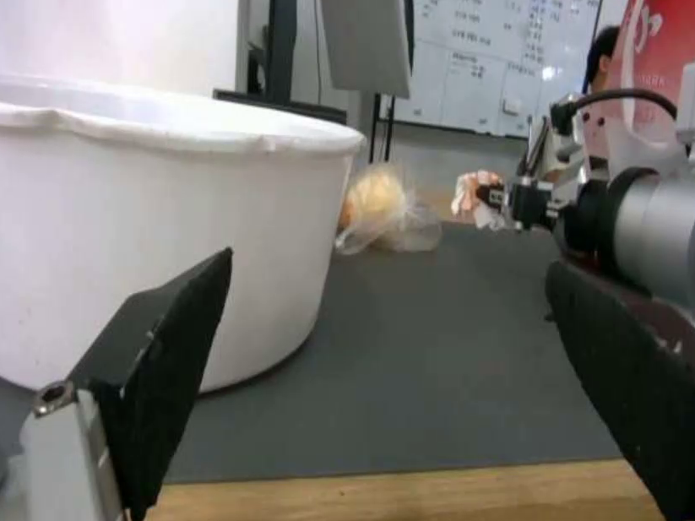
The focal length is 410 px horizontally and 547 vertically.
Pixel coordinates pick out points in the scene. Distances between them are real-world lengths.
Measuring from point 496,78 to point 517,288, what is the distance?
2895mm

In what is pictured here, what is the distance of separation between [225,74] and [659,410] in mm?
755

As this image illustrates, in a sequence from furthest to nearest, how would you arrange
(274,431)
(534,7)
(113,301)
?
1. (534,7)
2. (274,431)
3. (113,301)

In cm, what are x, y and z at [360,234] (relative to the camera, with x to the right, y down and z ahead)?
(1.2, -1.8, 38.0)

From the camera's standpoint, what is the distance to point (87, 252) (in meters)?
0.14

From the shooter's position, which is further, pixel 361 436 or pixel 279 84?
pixel 279 84

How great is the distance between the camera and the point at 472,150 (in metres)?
3.30

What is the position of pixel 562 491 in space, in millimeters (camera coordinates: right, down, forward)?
(94, 75, 174)

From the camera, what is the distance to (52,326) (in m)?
0.15

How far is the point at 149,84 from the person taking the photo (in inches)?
27.90

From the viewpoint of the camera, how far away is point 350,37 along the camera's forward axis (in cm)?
187.9

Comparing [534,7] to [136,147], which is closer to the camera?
[136,147]

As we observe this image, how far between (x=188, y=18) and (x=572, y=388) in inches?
27.98

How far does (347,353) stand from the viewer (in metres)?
0.24

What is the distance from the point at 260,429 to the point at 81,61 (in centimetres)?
71.1

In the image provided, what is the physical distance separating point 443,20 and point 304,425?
9.606 ft

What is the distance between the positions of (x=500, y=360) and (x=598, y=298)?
17.0cm

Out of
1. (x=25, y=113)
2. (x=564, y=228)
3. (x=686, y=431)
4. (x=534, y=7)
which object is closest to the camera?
(x=686, y=431)

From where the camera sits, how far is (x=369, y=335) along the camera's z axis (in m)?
0.26

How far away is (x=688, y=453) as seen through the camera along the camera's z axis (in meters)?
0.07

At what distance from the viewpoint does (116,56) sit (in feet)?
2.27

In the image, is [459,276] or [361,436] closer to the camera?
[361,436]

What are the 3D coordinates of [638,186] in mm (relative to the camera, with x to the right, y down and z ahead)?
(210, -40, 291)
